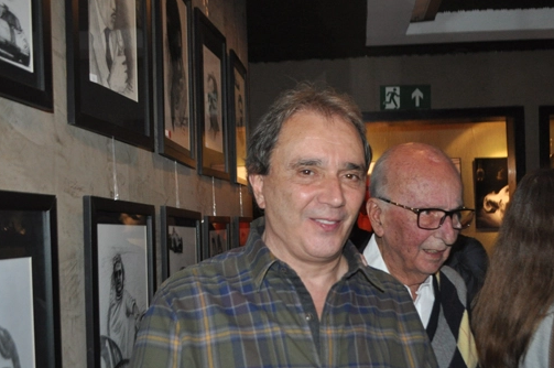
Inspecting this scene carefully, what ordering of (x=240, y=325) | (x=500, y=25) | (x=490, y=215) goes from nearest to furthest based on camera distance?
(x=240, y=325) → (x=500, y=25) → (x=490, y=215)

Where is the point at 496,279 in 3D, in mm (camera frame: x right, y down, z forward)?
(600, 260, 1617)

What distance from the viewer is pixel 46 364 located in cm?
111

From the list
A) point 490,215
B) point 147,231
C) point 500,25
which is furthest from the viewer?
point 490,215

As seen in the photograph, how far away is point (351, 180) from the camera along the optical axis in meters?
1.37

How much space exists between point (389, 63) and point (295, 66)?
871 millimetres

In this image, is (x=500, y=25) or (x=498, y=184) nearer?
(x=500, y=25)

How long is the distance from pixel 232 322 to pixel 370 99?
15.2 feet

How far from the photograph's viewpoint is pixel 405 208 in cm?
189

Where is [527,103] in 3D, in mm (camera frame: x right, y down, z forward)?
(2296, -743, 5500)

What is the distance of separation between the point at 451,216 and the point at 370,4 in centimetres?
265

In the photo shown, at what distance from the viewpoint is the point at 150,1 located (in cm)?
187

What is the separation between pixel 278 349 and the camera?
4.05 feet

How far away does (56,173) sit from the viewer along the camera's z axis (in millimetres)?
1222

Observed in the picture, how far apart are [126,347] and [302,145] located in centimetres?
70

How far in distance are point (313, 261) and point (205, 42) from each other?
5.11 feet

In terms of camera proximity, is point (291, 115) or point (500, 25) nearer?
point (291, 115)

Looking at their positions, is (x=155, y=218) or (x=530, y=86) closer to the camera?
(x=155, y=218)

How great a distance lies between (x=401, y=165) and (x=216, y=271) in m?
0.86

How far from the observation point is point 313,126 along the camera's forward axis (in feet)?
4.49

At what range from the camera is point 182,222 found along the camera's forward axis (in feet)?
7.16

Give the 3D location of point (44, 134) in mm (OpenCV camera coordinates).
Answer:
(-437, -91, 1182)

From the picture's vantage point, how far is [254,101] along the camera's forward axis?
5879 millimetres
